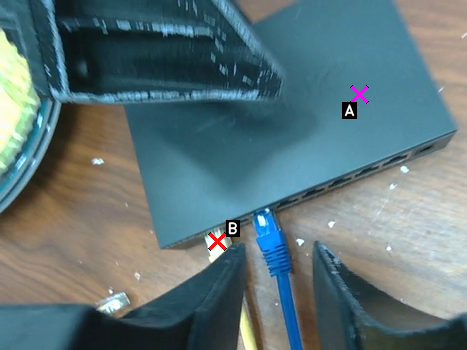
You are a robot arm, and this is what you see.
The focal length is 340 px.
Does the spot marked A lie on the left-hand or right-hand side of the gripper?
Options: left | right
right
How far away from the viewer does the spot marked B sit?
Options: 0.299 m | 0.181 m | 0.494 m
0.181 m
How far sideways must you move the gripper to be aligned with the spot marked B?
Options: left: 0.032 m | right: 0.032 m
left: 0.032 m
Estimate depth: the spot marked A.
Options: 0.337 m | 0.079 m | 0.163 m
0.163 m
